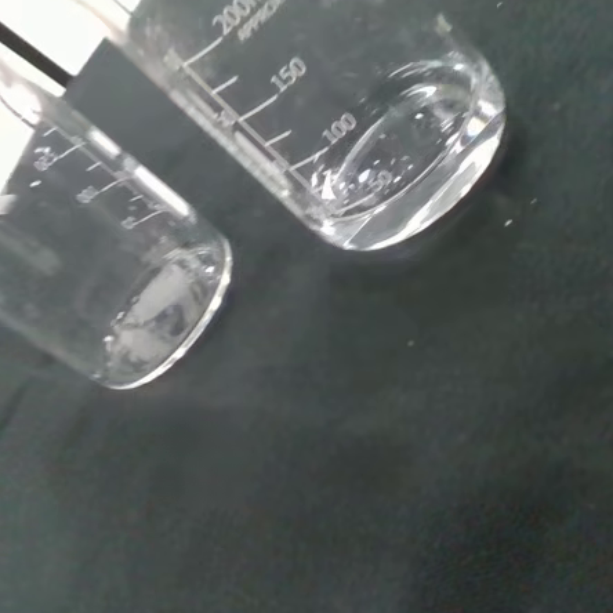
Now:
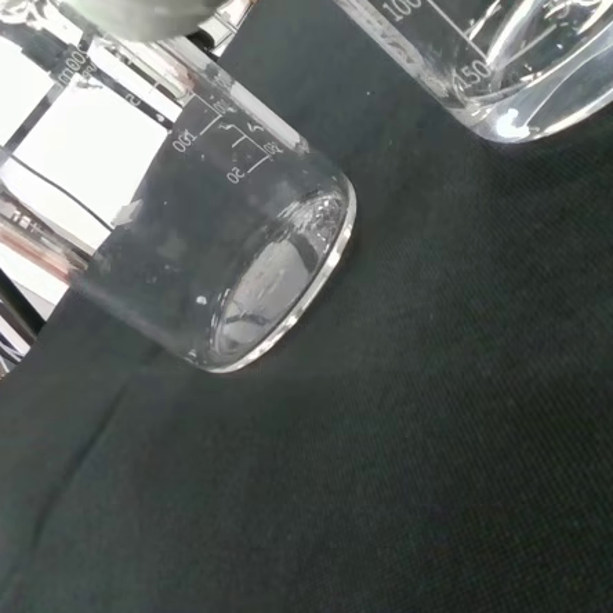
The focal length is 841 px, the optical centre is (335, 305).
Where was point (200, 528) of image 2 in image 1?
[110, 515]
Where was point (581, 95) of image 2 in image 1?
[391, 230]
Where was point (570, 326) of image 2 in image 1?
[372, 400]
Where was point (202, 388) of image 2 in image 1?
[102, 399]
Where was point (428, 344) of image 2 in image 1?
[283, 394]
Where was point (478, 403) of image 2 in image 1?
[314, 444]
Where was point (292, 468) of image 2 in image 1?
[183, 475]
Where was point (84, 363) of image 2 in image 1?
out of view
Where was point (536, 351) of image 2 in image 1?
[351, 413]
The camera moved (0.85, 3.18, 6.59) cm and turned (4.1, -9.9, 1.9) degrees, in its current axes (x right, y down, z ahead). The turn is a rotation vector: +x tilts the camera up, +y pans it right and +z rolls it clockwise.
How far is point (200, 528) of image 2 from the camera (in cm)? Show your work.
Match in image 1: (110, 515)
Lens distortion: small
With the camera's turn undone = (110, 515) rotated by (-4.1, 9.9, -1.9) degrees = (265, 578)
Disparity in x = 265 − 200 = 65 px
Pixels from centre = 265 − 335 = -70 px
Depth = (focal length × move right − pixels from centre × move ahead) / disparity = (841 × 0.85 − (-70) × 6.59) / 65 = (714.85 − (-461.3)) / 65 = 1176.15 / 65 = 18.1 cm
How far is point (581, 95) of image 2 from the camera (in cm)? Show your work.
Match in image 1: (391, 230)
Lens distortion: small
With the camera's turn undone = (391, 230) rotated by (-4.1, 9.9, -1.9) degrees = (538, 285)
Disparity in y = 285 − 95 = 190 px
Pixels from centre = 285 − 305 = -20 px
Depth = (focal length × move down − pixels from centre × move ahead) / disparity = (841 × 3.18 − (-20) × 6.59) / 190 = (2674.38 − (-131.8)) / 190 = 2806.18 / 190 = 14.8 cm
